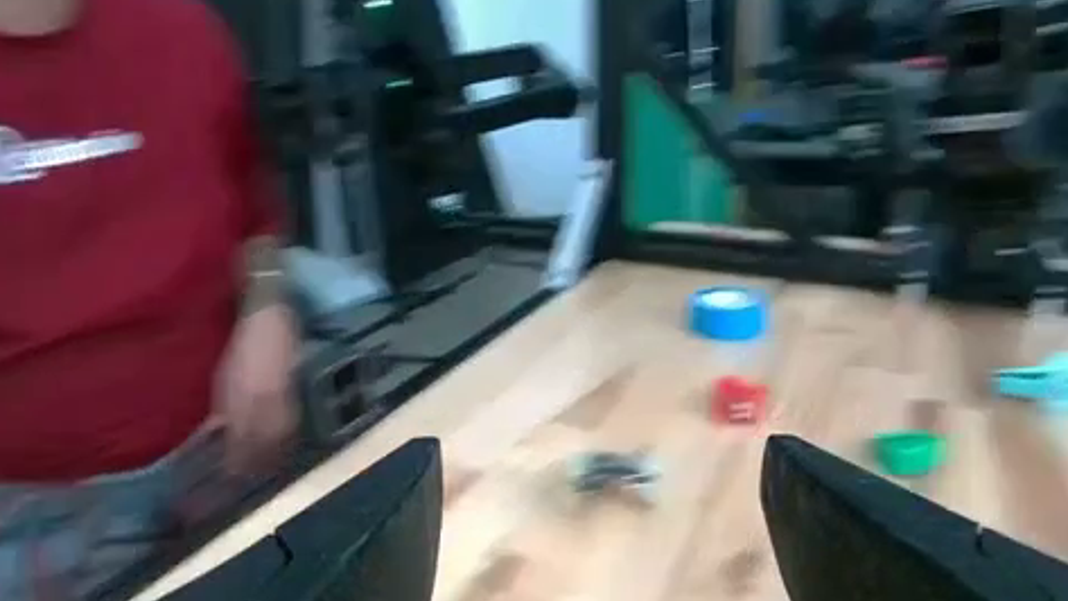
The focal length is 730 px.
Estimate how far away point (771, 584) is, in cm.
32.9
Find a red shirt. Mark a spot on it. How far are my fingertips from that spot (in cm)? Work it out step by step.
Where the fingertips would meet: at (615, 463), depth ≈ 10.9 cm
Red shirt: at (41, 195), depth ≈ 46.4 cm
Forward = object depth - fingertip depth = 46.4 - 10.9 = 35.5 cm
Right of the fingertips ≈ -33.4 cm
Down from the fingertips ≈ -11.1 cm
Straight-line distance = √(forward² + right² + down²) = √(35.5² + (-33.4)² + (-11.1)²) = 50.0 cm
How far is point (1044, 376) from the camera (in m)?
0.48
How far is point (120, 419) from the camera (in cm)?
51.3
